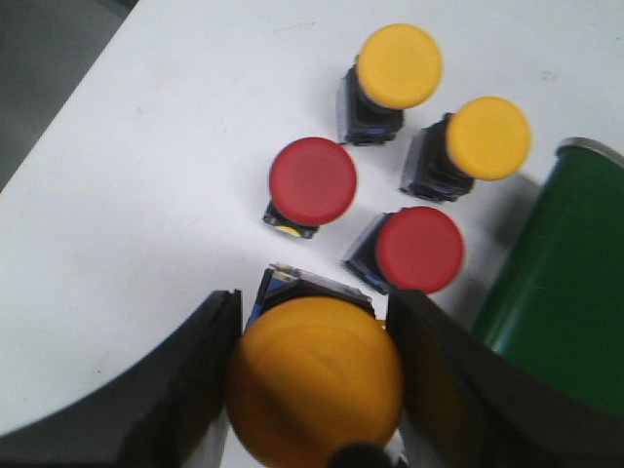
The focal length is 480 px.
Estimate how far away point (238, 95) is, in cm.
27.7
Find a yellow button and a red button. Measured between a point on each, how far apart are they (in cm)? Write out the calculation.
Yellow button: at (400, 58), depth ≈ 21.1 cm
Red button: at (313, 177), depth ≈ 20.2 cm
Difference in the image plane ≈ 6.5 cm
Depth difference = 21.1 - 20.2 = 0.9 cm
Straight-line distance = √(difference in the image plane² + depth difference²) = √(6.5² + 0.9²) = 6.6 cm
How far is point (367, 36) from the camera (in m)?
0.290
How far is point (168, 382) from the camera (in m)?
0.076
